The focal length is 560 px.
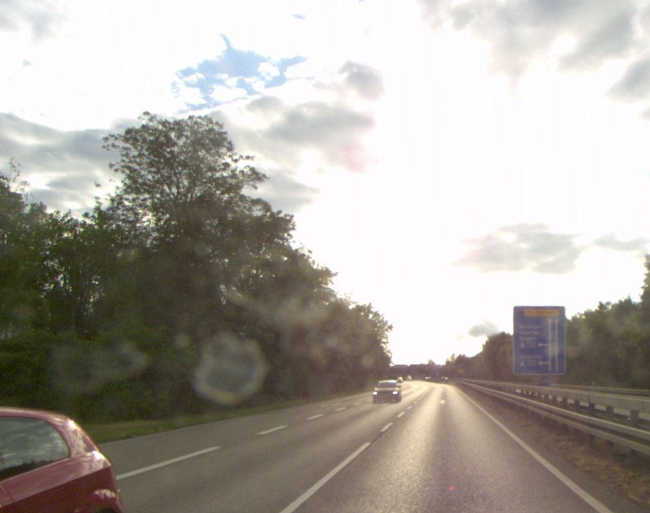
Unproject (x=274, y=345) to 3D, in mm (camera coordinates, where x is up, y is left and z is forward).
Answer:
(-6615, 3555, 42802)

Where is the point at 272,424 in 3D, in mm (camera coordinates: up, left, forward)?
(-6267, 1932, 20926)

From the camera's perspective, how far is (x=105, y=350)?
2767 cm

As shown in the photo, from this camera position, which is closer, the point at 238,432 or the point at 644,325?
the point at 238,432

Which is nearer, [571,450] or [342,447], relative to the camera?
[571,450]

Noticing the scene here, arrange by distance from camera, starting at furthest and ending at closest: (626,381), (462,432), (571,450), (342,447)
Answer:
(626,381) > (462,432) > (342,447) > (571,450)

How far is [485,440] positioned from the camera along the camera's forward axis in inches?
508

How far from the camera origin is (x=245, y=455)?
12.7 metres

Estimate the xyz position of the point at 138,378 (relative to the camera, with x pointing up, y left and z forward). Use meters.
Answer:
(-5.59, 8.10, 26.64)

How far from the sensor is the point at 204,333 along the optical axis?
103 ft

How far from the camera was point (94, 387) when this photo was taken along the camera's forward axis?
2363cm

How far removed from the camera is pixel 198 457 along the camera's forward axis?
12.7m

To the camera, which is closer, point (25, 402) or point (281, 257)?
point (25, 402)

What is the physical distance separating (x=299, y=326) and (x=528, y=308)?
22.5m

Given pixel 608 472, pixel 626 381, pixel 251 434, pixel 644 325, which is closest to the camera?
pixel 608 472

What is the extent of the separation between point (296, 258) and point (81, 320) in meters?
21.6

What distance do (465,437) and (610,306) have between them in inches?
1876

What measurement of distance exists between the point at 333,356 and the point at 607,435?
206 ft

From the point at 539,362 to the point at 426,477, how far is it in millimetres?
17920

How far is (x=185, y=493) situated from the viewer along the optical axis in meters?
8.60

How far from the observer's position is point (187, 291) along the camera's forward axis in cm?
3539

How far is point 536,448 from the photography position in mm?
11132

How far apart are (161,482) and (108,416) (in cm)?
1501
